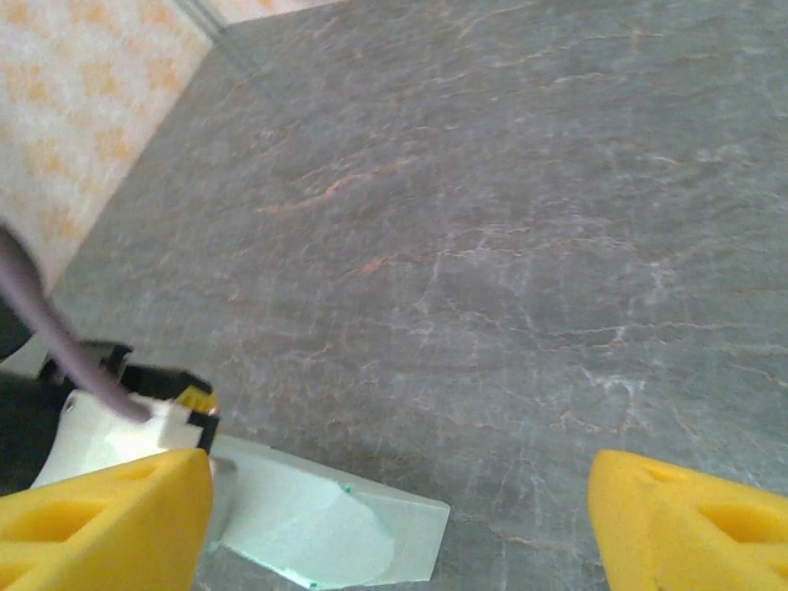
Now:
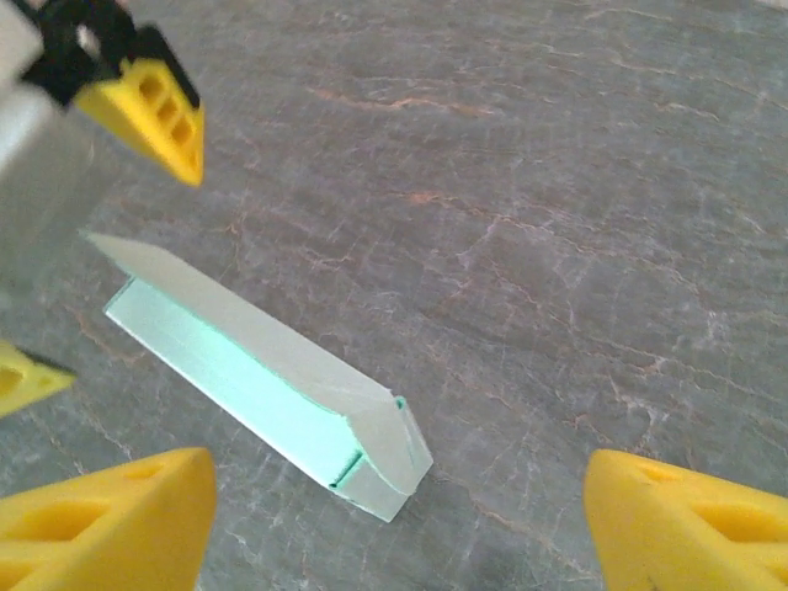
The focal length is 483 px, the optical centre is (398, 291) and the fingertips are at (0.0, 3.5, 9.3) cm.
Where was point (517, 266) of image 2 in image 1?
[468, 293]
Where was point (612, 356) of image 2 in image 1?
[576, 344]
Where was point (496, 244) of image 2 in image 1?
[445, 280]
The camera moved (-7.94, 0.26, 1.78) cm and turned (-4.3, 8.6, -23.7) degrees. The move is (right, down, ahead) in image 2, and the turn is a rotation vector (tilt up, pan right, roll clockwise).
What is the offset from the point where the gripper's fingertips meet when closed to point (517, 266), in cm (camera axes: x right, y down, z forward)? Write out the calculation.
Match in image 1: (468, 293)
Lens distortion: small
With the camera's turn undone = (468, 293) rotated by (4.3, -8.6, 23.7) degrees = (398, 271)
Shift in x = 398 - 517 = -119 px
Pixels from centre = 398 - 398 = 0 px
Depth = (focal length * move right - pixels from centre * move ahead) / shift = (483 * (-7.94) - 0 * 1.78) / (-119) = (-3835.02 - 0) / (-119) = -3835.02 / (-119) = 32.2 cm
Right of the camera = (x - centre x) * depth / focal length = (517 - 398) * 32.2 / 483 = 7.9 cm
Down from the camera = (y - centre y) * depth / focal length = (266 - 291) * 32.2 / 483 = -1.7 cm
From the fingertips = (right, down, depth) - fingertips = (7.9, -1.7, 32.2) - (0.0, 3.5, 9.3) = (7.9, -5.2, 22.9) cm
Between the fingers? no
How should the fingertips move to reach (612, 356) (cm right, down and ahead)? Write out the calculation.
Match in image 1: (576, 344)
Lens distortion: small
With the camera's turn undone = (576, 344) rotated by (4.3, -8.6, 23.7) degrees = (471, 357)
Shift in x = 471 - 612 = -141 px
Pixels from centre = 471 - 398 = 73 px
Depth = (focal length * move right - pixels from centre * move ahead) / shift = (483 * (-7.94) - 73 * 1.78) / (-141) = (-3835.02 - 129.94) / (-141) = -3964.96 / (-141) = 28.1 cm
Right of the camera = (x - centre x) * depth / focal length = (612 - 398) * 28.1 / 483 = 12.5 cm
Down from the camera = (y - centre y) * depth / focal length = (356 - 291) * 28.1 / 483 = 3.8 cm
From the fingertips = (right, down, depth) - fingertips = (12.5, 3.8, 28.1) - (0.0, 3.5, 9.3) = (12.5, 0.3, 18.8) cm
Between the fingers? no
